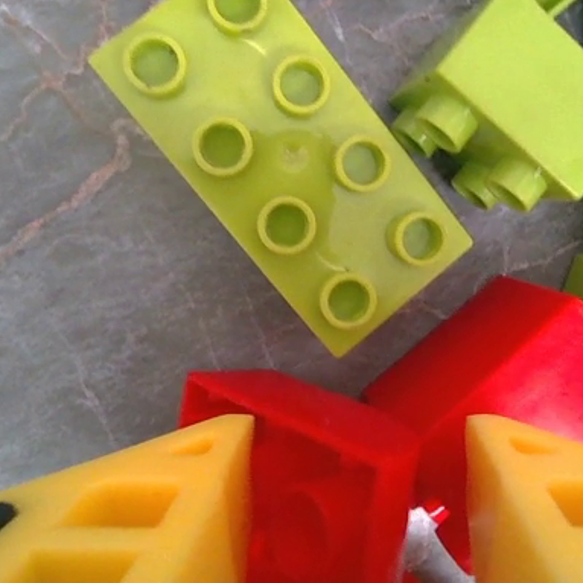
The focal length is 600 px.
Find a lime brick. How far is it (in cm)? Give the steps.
Pixel: (226, 76)
Endpoints: (166, 2), (403, 302)
Size in pixels = sqrt((403 - 166)^2 + (302 - 2)^2) = 382 px
Actual size: about 6.2 cm
Depth = focal length * actual size / size in pixels = 600 * 6.2 / 382 = 9.7 cm
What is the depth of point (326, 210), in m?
0.101
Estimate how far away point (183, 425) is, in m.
0.099
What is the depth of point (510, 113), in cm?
9.3
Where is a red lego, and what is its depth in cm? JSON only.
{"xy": [334, 461], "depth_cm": 8.6}
